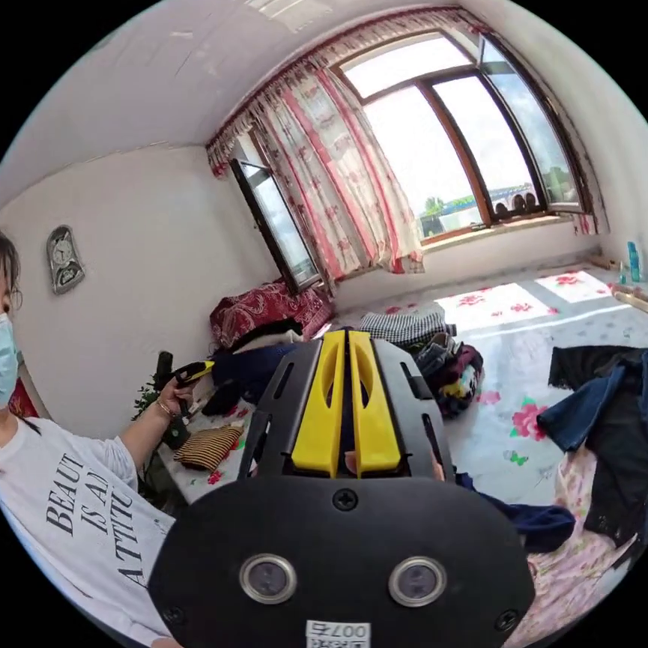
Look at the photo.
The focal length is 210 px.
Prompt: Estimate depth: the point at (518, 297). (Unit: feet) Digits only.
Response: 3.0

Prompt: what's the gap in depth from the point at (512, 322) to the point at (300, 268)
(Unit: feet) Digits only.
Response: 3.9

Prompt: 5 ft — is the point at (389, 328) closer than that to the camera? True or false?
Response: true

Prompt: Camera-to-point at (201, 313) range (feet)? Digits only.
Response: 5.5

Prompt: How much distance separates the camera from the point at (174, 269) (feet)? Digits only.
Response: 5.0

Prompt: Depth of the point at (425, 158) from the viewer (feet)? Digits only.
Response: 4.3

